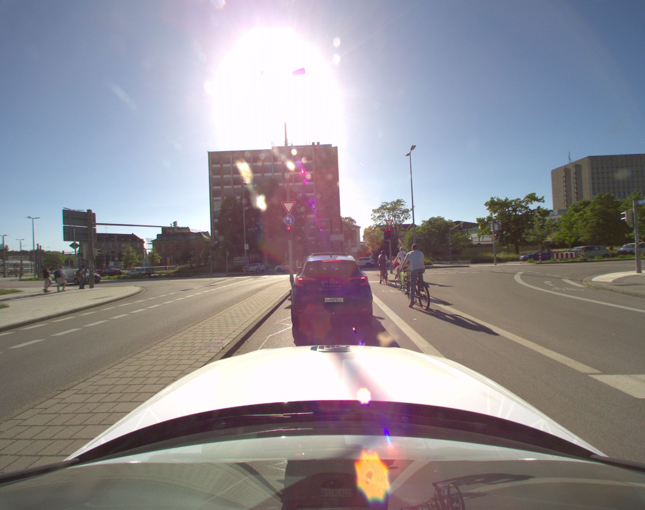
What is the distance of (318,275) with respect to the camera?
5005 millimetres

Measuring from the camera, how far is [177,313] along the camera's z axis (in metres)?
6.95

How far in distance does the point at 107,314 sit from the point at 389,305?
8702 millimetres

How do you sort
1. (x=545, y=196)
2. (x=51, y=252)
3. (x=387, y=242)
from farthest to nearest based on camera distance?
(x=51, y=252)
(x=545, y=196)
(x=387, y=242)

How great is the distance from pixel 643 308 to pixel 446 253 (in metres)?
52.8

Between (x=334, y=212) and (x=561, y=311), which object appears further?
(x=334, y=212)

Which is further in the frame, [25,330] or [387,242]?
[387,242]

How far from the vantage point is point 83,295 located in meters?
13.7

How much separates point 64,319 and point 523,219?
55150mm

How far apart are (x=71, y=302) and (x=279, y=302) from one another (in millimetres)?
10391

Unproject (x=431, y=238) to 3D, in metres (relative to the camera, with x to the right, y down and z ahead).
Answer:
(18.05, -2.58, 41.88)

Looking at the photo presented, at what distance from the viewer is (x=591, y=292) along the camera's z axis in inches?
330

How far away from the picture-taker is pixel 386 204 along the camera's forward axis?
65955 millimetres

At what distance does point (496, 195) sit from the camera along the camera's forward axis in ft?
150

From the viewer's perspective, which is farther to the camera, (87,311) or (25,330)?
(87,311)

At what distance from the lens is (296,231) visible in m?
54.7

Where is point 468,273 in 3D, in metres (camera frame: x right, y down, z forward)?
(9.27, 1.27, 15.86)

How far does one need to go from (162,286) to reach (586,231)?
7080 centimetres

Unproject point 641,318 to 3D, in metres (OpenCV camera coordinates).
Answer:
(6.87, 1.41, 5.27)

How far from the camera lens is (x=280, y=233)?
5178 cm

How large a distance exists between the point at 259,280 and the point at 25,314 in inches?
409

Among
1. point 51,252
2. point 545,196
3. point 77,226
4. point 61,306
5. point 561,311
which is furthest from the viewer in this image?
point 51,252

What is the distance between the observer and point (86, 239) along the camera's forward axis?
19.2 m
